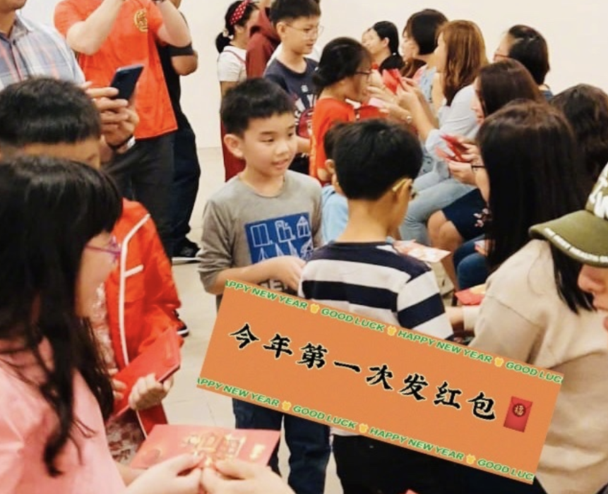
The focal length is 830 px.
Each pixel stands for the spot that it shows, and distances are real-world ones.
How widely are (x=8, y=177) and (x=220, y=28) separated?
23.3ft

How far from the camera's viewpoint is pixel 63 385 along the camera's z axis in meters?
1.08

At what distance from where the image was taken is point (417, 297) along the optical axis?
5.57 ft

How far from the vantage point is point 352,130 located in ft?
6.27

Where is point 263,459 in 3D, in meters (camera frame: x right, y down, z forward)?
(-0.06, 0.31, 1.21)

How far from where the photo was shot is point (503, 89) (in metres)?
2.95

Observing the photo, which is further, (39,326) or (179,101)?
(179,101)

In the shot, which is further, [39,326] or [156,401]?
[156,401]

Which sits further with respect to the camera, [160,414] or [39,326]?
[160,414]

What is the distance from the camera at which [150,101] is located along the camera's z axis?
366 centimetres

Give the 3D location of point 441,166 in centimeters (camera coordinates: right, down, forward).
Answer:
(61, -36, 367)

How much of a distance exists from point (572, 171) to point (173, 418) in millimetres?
1899

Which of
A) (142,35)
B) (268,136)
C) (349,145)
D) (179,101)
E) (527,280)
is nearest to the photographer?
(527,280)

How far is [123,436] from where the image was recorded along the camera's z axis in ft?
5.57

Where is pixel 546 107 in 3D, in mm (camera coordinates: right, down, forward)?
(550, -317, 1866)

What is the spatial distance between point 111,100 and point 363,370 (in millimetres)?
1126

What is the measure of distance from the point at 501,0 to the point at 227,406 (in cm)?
636

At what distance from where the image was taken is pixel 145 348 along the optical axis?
1.69 meters

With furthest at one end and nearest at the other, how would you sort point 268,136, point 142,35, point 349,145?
point 142,35, point 268,136, point 349,145

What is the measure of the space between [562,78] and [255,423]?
7.26 meters

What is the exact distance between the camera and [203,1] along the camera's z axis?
25.4 ft

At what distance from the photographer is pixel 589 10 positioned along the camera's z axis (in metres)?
8.50

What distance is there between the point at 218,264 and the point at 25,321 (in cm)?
125
